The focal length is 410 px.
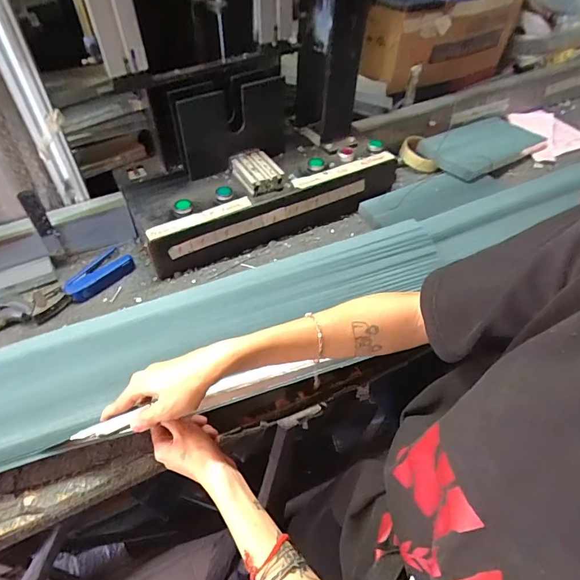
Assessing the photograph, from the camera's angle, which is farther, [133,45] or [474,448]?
[133,45]

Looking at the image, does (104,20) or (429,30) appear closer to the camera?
(104,20)

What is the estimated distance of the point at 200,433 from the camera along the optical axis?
16.92 inches

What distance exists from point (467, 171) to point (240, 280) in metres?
0.487

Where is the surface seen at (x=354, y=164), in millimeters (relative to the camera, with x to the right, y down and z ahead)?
(107, -210, 722)

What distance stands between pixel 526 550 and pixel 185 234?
538 millimetres

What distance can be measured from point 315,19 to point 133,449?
658mm

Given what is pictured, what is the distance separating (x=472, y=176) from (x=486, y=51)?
1.078 feet

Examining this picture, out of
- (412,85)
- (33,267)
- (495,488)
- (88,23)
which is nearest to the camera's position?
(495,488)

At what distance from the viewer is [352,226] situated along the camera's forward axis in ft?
2.446

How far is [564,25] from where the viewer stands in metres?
0.954

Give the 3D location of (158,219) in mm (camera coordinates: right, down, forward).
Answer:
(-203, -108, 626)

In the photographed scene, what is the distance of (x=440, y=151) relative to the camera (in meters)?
0.822

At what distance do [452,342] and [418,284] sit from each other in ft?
0.787

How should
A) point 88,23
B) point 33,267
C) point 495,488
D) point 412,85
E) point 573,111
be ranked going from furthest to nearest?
1. point 573,111
2. point 412,85
3. point 33,267
4. point 88,23
5. point 495,488

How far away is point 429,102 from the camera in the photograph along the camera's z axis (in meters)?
0.848

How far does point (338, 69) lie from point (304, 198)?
213 mm

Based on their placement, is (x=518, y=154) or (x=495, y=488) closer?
(x=495, y=488)

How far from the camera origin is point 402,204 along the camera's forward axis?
741mm

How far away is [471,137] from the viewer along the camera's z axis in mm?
866

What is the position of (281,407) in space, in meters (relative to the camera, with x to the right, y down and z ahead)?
(-0.012, 0.147, 0.510)

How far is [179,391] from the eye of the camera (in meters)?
0.366

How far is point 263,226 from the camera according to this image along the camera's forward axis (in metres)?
0.689
